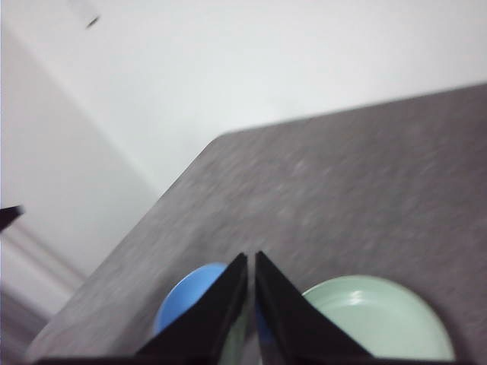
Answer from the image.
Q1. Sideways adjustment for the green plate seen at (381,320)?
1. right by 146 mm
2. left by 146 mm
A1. 1. right by 146 mm

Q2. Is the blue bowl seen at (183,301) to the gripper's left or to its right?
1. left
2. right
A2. 1. left

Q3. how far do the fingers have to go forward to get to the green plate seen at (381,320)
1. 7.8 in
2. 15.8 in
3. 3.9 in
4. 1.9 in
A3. 1. 7.8 in

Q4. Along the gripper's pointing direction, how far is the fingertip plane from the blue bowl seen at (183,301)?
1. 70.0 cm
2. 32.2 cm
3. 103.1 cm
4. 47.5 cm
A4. 2. 32.2 cm

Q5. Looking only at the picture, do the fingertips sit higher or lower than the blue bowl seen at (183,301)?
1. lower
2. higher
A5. 2. higher

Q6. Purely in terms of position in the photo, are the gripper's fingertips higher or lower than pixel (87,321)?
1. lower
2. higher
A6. 2. higher

